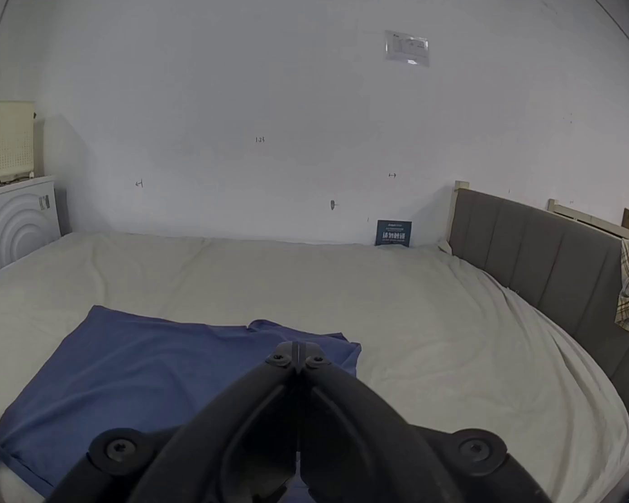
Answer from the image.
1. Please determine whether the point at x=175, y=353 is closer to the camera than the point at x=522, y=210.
yes
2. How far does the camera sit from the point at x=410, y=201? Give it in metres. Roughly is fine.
1.17
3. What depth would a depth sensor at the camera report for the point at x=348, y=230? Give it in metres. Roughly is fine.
1.20
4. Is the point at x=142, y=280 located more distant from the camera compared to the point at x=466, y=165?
no
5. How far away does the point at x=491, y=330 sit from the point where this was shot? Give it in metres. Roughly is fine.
0.53
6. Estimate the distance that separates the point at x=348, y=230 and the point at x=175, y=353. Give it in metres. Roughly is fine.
0.93
